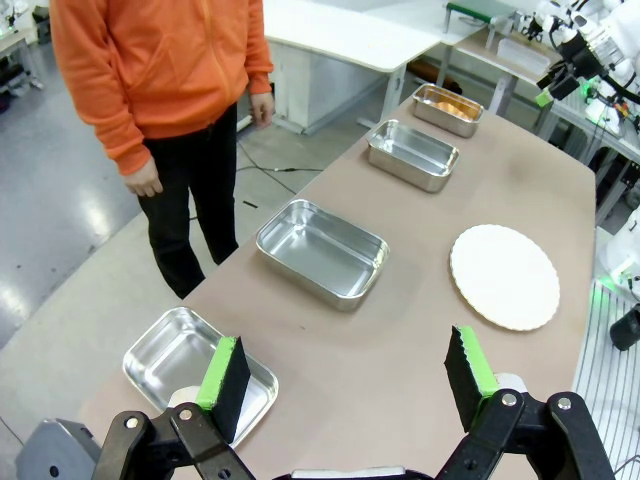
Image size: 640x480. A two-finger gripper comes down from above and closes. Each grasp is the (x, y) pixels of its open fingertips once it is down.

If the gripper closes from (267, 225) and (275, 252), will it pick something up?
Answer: No

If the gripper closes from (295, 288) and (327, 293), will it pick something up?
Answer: No

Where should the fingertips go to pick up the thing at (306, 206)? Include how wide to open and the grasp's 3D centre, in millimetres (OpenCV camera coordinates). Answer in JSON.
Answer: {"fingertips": [[358, 281], [380, 294]], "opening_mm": 39, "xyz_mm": [74, 64, 542]}

